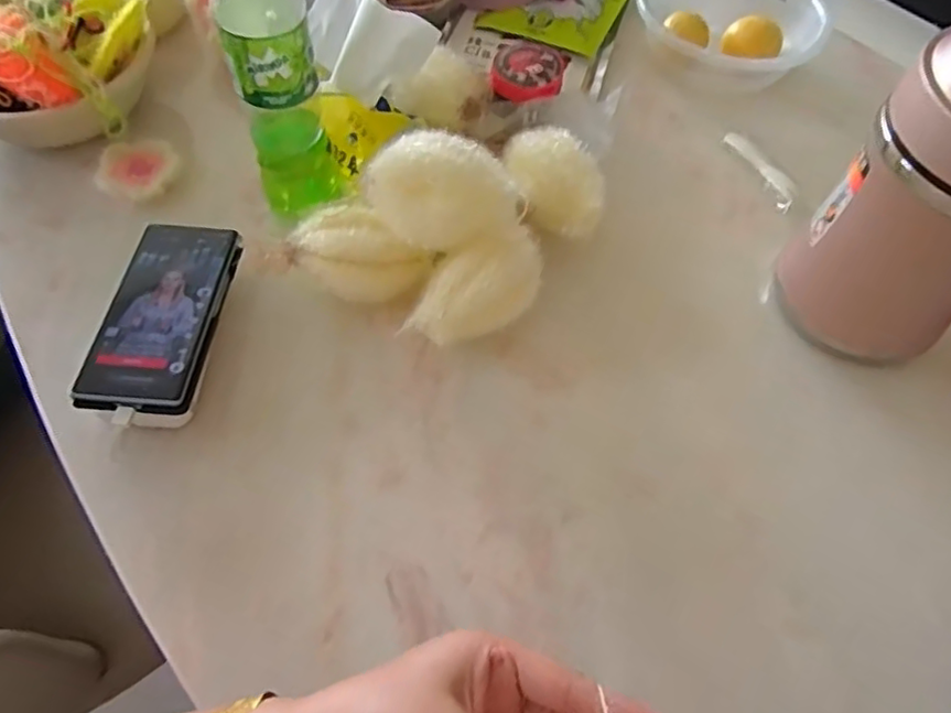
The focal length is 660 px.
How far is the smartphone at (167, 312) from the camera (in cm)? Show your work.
Edge pixels: (189, 226), (128, 420)
Physical size across the line of sight ≈ 14.8 cm
Size in the image = √((189 − 128)² + (420 − 226)²) = 203 px
Depth = focal length × physical size ÷ size in the image = 660 × 14.8 ÷ 203 = 48.1 cm
